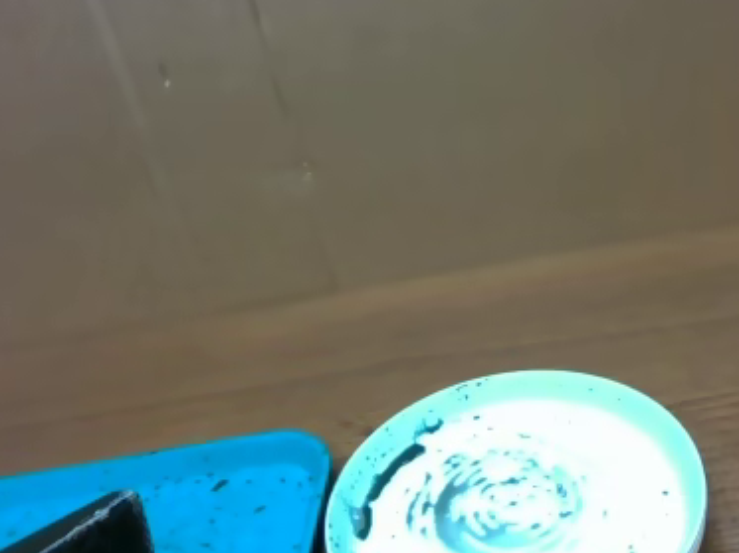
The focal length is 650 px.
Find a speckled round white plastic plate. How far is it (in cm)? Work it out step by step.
Position in the image: (514, 524)
Opposite edges: (327, 509), (706, 509)
Span in the image = 706 - 327 = 379 px
Actual span: about 18.1 cm
Depth = focal length * actual span / span in the image = 650 * 18.1 / 379 = 31.0 cm
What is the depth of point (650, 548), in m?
0.28
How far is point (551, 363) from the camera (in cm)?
45.0
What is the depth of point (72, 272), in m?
0.65
